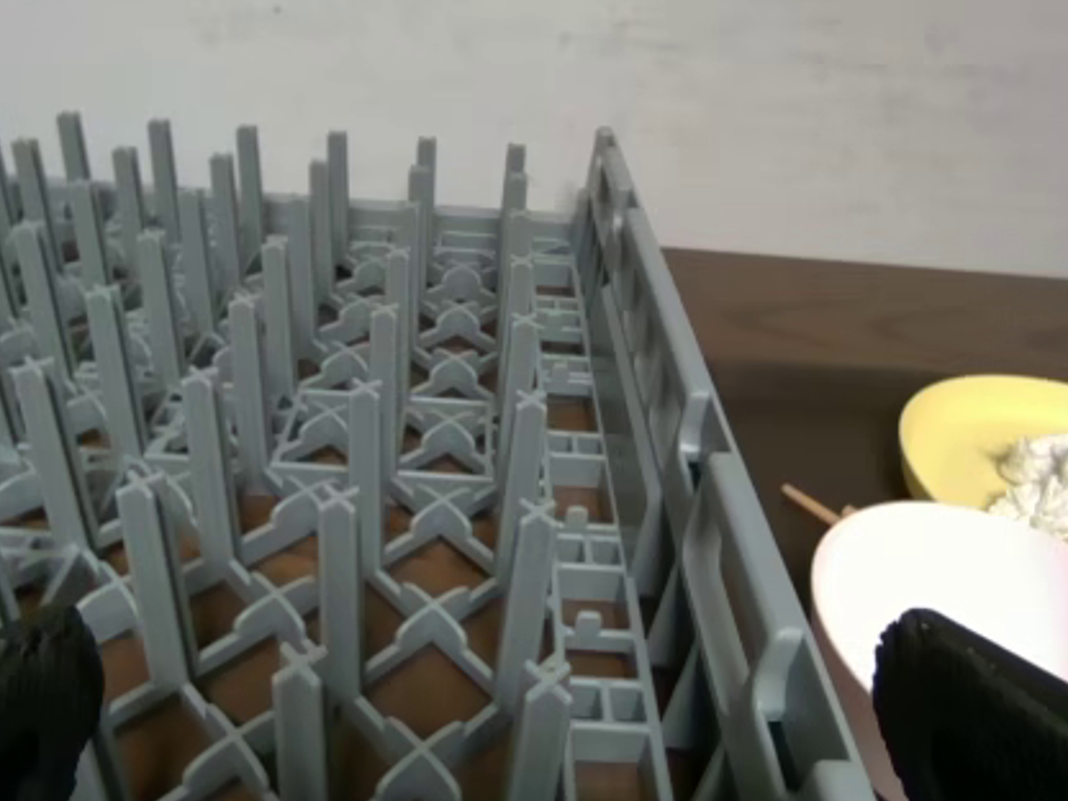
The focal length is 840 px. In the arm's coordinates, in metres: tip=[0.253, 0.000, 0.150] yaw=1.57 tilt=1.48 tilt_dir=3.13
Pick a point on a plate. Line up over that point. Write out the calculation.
Plate: pixel (976, 412)
Spot straight below the gripper: below the image
Offset right in the image ≈ 0.266 m
Offset up in the image ≈ 0.285 m
Image right, in the arm's axes = (cos(yaw), sin(yaw)) = (cos(1.57), sin(1.57)) = (0.001, 1.000)
Image up, in the arm's axes = (-sin(yaw), cos(yaw)) = (-1.000, 0.001)
Move = offset right * image right + offset up * image up = 0.266 * (0.001, 1.000) + 0.285 * (-1.000, 0.001) = (-0.285, 0.266) m
New position = tip + move = (0.253, 0.000) + (-0.285, 0.266) = (-0.032, 0.266) m
Length of the move = sqrt((-0.285)^2 + 0.266^2) = 0.390 m
Lined up before the move (within 0.02 m)? 0.390 >= 0.02, so no
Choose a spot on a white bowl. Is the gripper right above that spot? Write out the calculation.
White bowl: pixel (930, 555)
Spot straight below the gripper: below the image
Offset right in the image ≈ 0.173 m
Offset up in the image ≈ 0.156 m
Image right, in the arm's axes = (cos(yaw), sin(yaw)) = (cos(1.57), sin(1.57)) = (0.001, 1.000)
Image up, in the arm's axes = (-sin(yaw), cos(yaw)) = (-1.000, 0.001)
Move = offset right * image right + offset up * image up = 0.173 * (0.001, 1.000) + 0.156 * (-1.000, 0.001) = (-0.156, 0.173) m
New position = tip + move = (0.253, 0.000) + (-0.156, 0.173) = (0.097, 0.173) m
Length of the move = sqrt((-0.156)^2 + 0.173^2) = 0.233 m
Lined up (within 0.02 m)? 0.233 >= 0.02, so no
